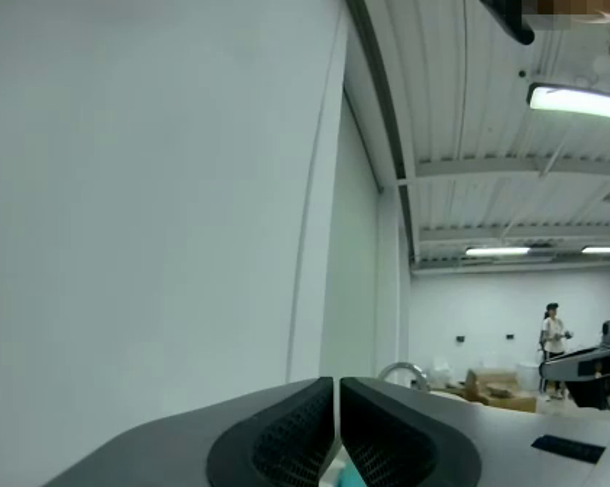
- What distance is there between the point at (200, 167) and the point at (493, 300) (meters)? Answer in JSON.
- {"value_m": 5.452}
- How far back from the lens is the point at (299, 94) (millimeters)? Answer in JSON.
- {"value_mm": 341}
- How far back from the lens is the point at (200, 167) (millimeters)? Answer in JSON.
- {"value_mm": 172}
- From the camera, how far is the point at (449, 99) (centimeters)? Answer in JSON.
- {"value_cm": 144.1}
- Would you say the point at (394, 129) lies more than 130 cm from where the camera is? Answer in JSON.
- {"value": true}
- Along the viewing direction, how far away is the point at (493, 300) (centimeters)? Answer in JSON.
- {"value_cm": 357.3}
